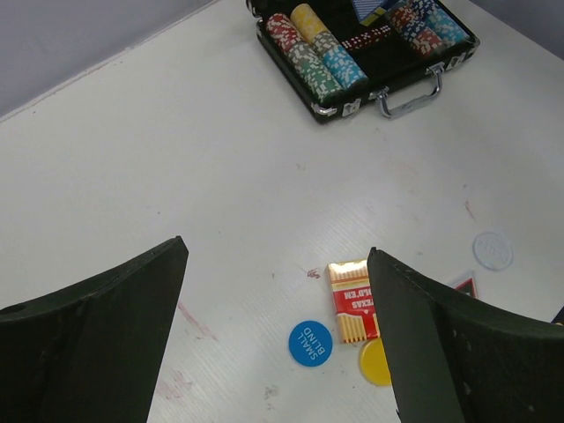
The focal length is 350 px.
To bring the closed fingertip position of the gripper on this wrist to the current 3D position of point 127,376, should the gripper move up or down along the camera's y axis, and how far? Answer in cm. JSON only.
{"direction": "down", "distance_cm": 2.8}

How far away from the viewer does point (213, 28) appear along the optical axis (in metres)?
0.586

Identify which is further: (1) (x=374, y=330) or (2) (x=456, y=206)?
(2) (x=456, y=206)

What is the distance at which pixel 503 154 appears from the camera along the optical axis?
1.642ft

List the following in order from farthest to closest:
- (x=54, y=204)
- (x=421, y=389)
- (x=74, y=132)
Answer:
(x=74, y=132)
(x=54, y=204)
(x=421, y=389)

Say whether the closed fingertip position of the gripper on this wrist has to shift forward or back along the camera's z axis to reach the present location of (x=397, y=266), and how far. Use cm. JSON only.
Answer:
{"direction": "back", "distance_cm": 2.8}

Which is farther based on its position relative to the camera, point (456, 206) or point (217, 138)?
point (217, 138)

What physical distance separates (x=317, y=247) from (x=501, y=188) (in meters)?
0.277

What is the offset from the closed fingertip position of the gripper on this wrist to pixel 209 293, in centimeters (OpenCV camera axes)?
(-8.4, 7.5, 26.6)

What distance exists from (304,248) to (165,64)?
0.377 m

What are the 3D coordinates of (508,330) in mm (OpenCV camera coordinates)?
(42, 22, 64)

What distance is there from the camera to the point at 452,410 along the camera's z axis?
0.079m

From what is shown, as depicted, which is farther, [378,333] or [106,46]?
[106,46]

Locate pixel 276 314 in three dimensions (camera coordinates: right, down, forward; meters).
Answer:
(-0.009, 0.116, 0.408)

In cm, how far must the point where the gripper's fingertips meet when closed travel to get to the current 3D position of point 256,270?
28.4

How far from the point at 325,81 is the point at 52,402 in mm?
486

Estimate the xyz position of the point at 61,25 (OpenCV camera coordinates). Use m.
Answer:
(-0.315, -0.269, 0.481)

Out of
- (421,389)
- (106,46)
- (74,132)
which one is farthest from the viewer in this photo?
(106,46)

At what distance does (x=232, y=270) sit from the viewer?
0.428m

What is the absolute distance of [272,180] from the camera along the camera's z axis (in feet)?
1.563

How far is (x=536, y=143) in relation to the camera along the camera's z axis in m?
0.509

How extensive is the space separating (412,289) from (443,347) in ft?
0.069

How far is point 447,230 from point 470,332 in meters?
0.421

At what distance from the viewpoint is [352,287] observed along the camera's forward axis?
1.316 ft

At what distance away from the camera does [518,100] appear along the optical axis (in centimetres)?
54.0

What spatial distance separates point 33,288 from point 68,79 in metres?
0.331

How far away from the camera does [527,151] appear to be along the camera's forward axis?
19.82 inches
